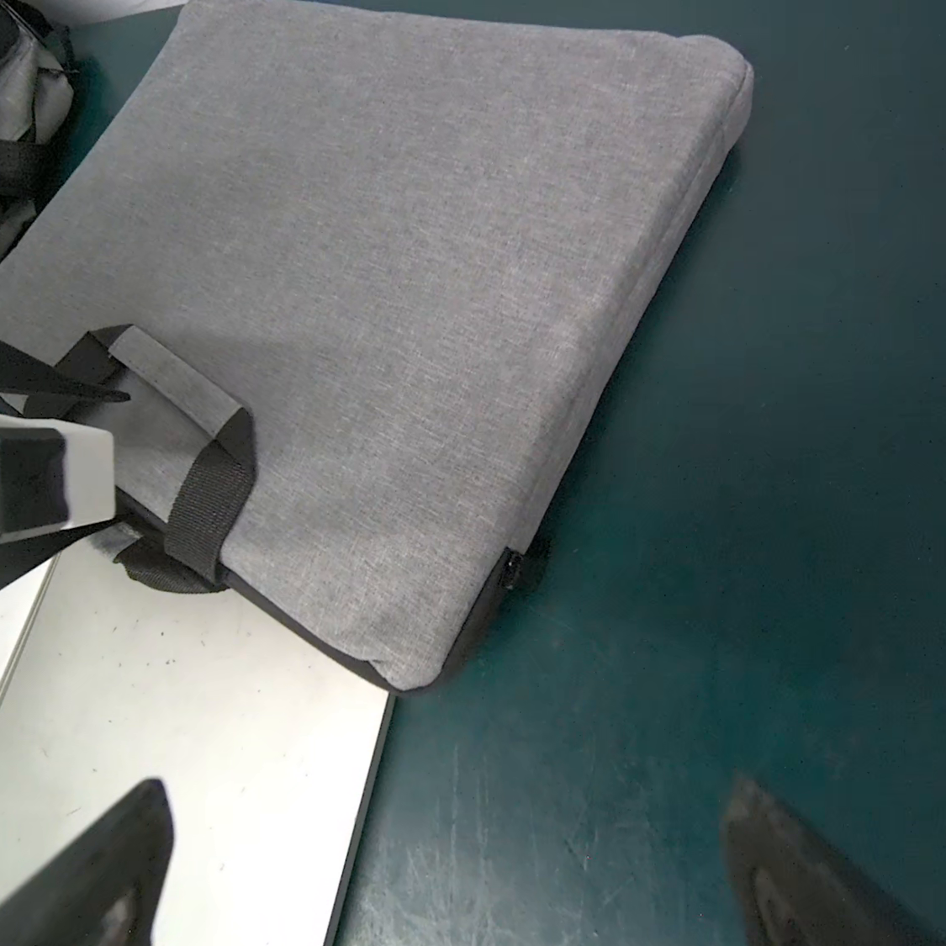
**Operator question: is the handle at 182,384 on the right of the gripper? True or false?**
False

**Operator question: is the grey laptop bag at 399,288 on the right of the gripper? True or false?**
False

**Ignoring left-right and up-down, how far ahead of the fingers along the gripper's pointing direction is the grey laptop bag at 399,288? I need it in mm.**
Roughly 213 mm

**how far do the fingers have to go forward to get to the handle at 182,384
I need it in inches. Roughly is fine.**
Roughly 8 in

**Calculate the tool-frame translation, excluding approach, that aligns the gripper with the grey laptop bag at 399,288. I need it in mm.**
18 mm to the left / 50 mm up

